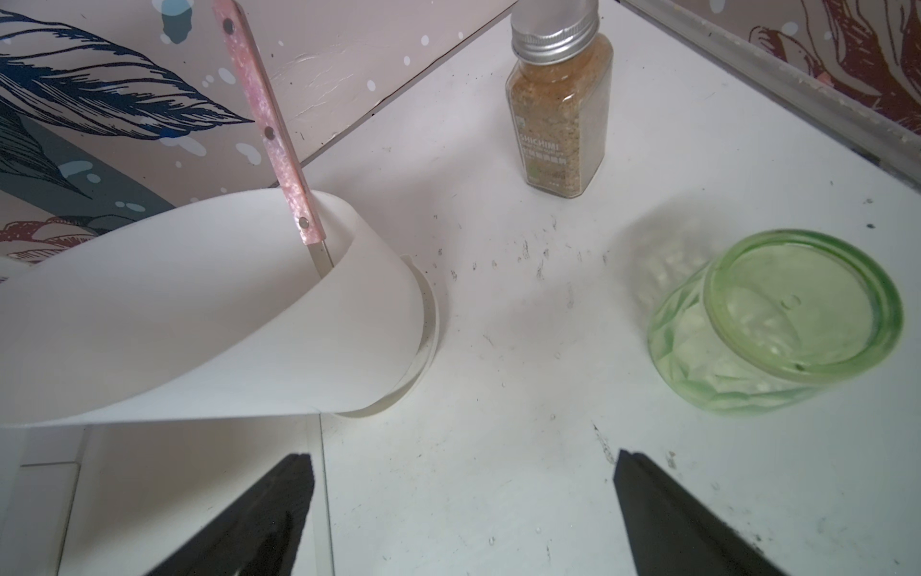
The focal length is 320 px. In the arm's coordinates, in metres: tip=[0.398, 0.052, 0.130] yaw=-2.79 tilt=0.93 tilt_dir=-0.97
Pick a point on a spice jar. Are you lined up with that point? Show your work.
Spice jar: pixel (560, 109)
Where the gripper would land if it went straight down: (524, 454)
Error right in the image ≈ 0.044 m
Error up in the image ≈ 0.165 m
Image right, in the arm's axes = (cos(yaw), sin(yaw)) = (cos(-2.79), sin(-2.79)) = (-0.939, -0.344)
Image up, in the arm's axes = (-sin(yaw), cos(yaw)) = (0.344, -0.939)
Move = error right · image right + error up · image up = 0.044 · (-0.939, -0.344) + 0.165 · (0.344, -0.939) = (0.015, -0.170) m
Target = tip + move = (0.398, 0.052) + (0.015, -0.170) = (0.413, -0.118) m
Distance to move = √(0.015² + (-0.170)²) = 0.171 m
Lined up (within 0.02 m)? 0.171 ≥ 0.02, so no
